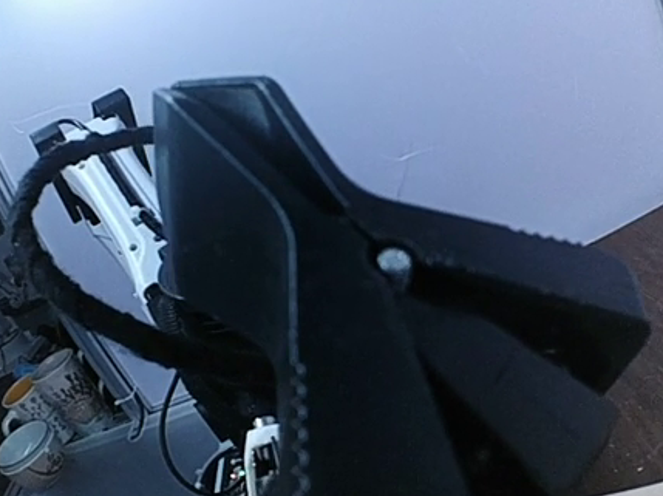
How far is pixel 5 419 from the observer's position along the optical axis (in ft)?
2.436

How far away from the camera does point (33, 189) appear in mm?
110

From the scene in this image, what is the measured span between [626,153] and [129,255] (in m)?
0.715

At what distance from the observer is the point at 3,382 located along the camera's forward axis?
1.158 metres

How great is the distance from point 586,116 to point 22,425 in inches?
40.37

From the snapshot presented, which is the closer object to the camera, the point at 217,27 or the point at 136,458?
the point at 217,27

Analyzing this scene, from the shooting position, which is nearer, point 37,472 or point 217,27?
point 217,27

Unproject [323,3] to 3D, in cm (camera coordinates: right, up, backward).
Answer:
(-1.2, 30.7, -61.4)

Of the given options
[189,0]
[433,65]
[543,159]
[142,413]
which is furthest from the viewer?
[142,413]

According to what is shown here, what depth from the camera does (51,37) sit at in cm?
59.6

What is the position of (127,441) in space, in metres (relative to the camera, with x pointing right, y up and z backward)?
(-0.318, -0.302, -0.739)

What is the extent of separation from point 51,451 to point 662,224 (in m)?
0.961

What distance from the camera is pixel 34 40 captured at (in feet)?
1.949

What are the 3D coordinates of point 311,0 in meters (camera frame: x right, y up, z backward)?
(-0.028, 0.311, -0.611)

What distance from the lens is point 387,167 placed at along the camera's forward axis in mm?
693

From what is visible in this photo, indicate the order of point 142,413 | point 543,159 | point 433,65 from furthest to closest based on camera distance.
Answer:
point 142,413 > point 543,159 > point 433,65

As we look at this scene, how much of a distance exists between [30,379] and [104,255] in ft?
1.009

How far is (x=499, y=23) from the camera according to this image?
63.5 cm

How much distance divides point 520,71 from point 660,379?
44.3 centimetres

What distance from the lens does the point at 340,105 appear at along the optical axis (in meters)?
0.660

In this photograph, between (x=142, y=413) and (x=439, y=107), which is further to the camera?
(x=142, y=413)

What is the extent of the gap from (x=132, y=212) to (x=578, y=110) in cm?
62.4

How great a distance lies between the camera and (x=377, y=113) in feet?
2.190
